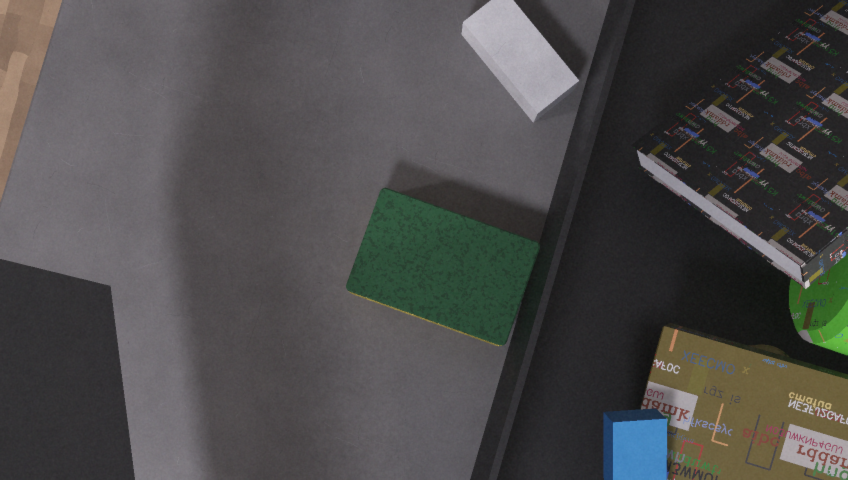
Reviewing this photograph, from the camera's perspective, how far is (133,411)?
3.057 feet

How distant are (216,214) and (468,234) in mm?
178

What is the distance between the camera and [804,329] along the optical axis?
0.827 meters

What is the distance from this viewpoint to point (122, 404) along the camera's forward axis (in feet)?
2.632

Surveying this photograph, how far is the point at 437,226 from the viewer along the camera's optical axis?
2.962 ft

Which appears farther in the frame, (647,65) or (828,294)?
(647,65)

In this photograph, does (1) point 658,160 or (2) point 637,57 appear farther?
(2) point 637,57

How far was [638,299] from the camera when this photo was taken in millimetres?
936

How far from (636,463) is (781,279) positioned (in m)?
0.203

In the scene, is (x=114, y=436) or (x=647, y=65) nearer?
(x=114, y=436)

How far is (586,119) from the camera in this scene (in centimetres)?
83.3

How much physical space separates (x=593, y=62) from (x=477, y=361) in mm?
219

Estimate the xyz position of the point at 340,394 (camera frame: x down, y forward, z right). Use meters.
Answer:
(0.106, 0.933, -0.057)

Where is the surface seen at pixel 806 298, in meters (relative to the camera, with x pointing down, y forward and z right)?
(0.036, 0.837, 0.234)

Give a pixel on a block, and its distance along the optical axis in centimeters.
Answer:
(519, 57), 91.9 centimeters

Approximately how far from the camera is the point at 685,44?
952 millimetres

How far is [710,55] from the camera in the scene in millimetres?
951

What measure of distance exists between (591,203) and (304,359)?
22.5cm
